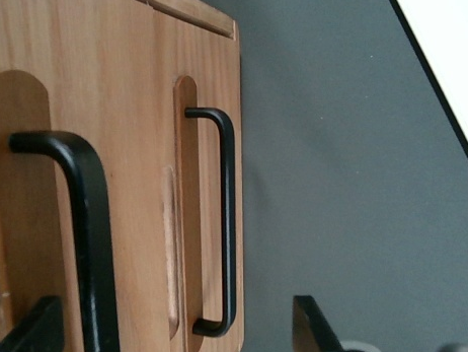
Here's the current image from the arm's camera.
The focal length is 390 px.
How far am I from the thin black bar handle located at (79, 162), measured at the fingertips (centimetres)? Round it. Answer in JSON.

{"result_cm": 7}

